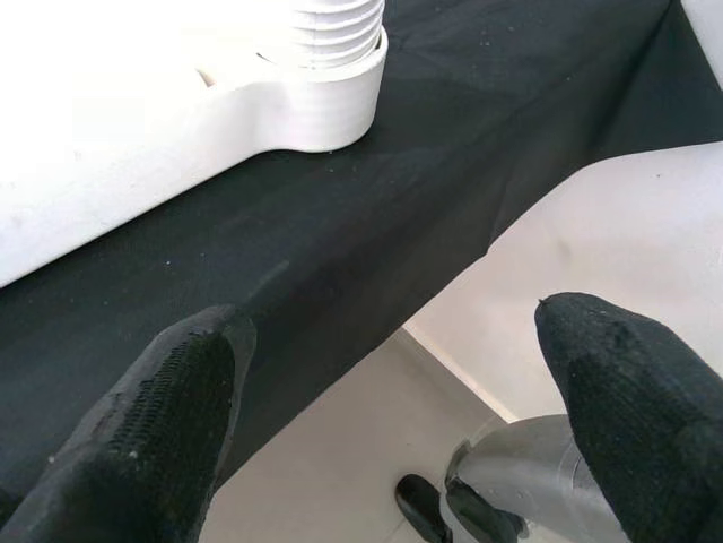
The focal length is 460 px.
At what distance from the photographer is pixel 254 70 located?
0.183m

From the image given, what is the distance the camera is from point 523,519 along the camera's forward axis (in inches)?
18.59

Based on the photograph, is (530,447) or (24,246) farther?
(530,447)

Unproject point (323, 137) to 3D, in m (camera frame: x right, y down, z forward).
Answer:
(-0.021, -0.062, 0.215)

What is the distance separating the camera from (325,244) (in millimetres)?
201

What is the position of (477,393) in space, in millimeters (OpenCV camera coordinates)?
(217, 244, 930)

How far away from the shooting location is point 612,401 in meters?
0.073

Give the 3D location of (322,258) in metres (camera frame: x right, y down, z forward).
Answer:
(-0.020, -0.005, 0.199)

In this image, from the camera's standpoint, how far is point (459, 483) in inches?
21.53

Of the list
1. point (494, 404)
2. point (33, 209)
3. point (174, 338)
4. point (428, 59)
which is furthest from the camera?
point (494, 404)

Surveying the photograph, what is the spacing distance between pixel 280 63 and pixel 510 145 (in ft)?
0.480

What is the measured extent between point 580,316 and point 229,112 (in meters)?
0.157

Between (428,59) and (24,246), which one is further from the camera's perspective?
(428,59)

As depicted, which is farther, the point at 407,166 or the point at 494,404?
the point at 494,404

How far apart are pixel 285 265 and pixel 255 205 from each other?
0.034m

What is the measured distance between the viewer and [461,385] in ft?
3.067

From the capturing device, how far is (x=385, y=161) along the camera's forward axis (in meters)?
0.228

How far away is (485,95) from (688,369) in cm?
22.5

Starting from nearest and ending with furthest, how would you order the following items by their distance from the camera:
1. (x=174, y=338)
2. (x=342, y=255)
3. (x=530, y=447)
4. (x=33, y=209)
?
1. (x=174, y=338)
2. (x=33, y=209)
3. (x=342, y=255)
4. (x=530, y=447)

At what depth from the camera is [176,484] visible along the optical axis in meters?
0.066

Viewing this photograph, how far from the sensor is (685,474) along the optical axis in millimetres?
61

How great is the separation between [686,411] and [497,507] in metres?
0.479

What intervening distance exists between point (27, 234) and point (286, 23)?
118 mm
